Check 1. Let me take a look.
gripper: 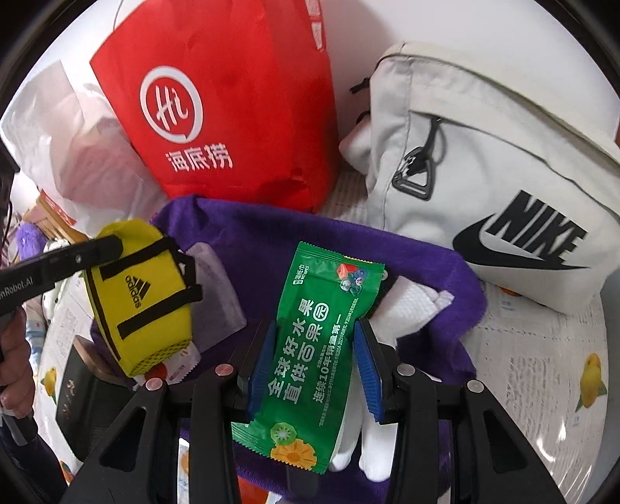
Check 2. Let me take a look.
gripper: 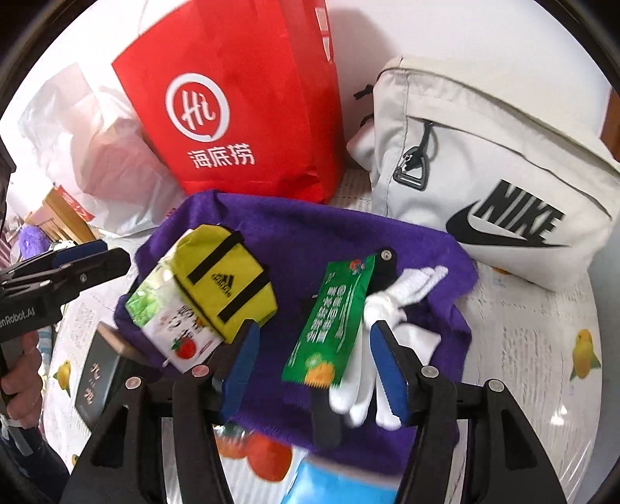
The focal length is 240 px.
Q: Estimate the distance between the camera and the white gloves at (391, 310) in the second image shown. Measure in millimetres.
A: 157 mm
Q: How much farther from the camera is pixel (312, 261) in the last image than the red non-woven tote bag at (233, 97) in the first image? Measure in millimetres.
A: 106 mm
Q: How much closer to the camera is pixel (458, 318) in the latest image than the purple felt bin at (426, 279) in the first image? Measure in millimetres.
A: 23 mm
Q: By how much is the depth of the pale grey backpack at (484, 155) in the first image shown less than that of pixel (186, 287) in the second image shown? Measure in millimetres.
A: 78 mm
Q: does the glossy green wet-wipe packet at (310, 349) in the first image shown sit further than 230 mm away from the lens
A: no
